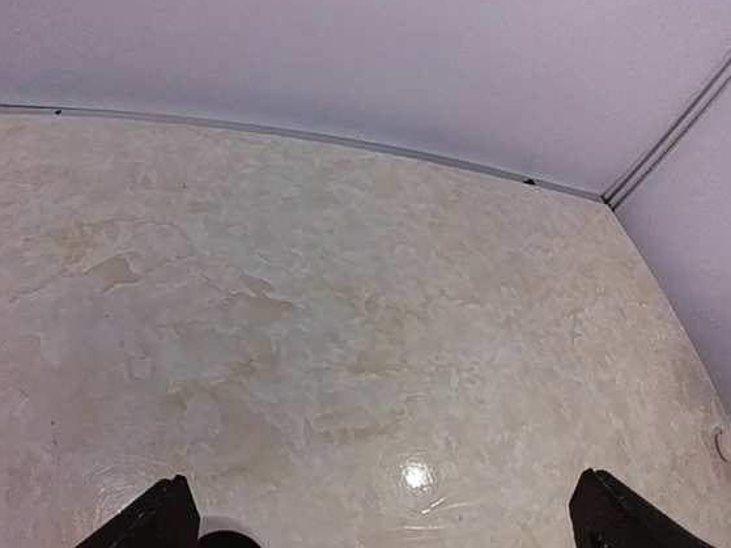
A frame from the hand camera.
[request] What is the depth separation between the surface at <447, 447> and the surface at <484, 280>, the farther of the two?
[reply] 142 mm
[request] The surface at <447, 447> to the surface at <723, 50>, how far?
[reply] 788 mm
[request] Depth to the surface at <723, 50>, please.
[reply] 557 mm
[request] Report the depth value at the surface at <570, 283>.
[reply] 545 mm
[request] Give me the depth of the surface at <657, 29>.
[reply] 510 mm
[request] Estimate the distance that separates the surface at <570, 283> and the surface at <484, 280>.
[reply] 153 mm
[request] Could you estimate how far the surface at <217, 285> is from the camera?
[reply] 337 mm
